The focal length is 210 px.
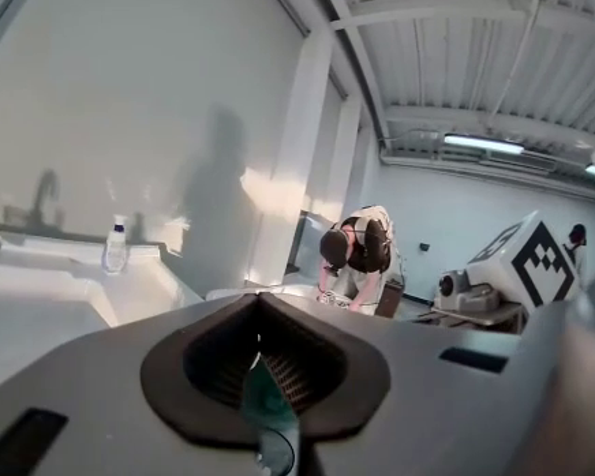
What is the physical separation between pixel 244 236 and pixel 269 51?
3.824 feet

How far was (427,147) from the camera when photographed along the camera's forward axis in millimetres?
3179

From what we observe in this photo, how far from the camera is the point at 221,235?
40.66 inches

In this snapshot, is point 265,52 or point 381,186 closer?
point 265,52

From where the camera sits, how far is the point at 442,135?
2625 mm

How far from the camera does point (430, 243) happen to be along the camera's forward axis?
3328mm

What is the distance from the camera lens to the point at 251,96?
0.93 m

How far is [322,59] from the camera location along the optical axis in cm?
118.3

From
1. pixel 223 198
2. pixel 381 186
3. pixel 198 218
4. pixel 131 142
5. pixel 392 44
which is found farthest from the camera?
pixel 381 186

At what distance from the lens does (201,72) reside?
0.63 m

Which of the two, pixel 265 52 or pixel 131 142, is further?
pixel 265 52

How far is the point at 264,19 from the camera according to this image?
80.2 cm

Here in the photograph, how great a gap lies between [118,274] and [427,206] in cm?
402.1

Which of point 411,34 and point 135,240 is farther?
point 411,34

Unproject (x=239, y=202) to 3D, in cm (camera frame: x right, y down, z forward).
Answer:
(-31.6, -19.2, 108.3)

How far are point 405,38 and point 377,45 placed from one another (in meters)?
0.28

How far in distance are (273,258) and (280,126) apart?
86.7 centimetres

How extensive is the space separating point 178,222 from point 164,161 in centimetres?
27.0

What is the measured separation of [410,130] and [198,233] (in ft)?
10.74

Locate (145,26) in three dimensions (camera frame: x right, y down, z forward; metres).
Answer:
(-0.512, -0.743, 0.361)

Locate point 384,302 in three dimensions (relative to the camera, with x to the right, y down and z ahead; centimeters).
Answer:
(104.9, 78.4, 248.4)

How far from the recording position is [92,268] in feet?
1.25

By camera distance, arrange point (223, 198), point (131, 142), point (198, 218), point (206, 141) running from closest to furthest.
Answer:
point (131, 142) → point (206, 141) → point (198, 218) → point (223, 198)
